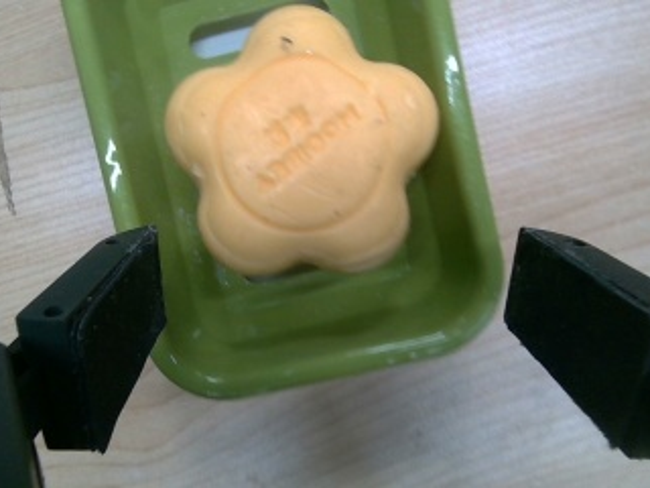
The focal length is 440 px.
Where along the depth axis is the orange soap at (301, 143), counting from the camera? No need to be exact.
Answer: ~4 inches
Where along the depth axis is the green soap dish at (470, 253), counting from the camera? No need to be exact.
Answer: ~5 inches
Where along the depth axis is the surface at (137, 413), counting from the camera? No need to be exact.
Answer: ~6 inches
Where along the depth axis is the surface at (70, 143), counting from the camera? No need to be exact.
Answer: ~5 inches
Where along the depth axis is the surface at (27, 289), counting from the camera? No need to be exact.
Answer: ~6 inches
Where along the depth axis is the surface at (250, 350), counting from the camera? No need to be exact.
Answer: ~5 inches
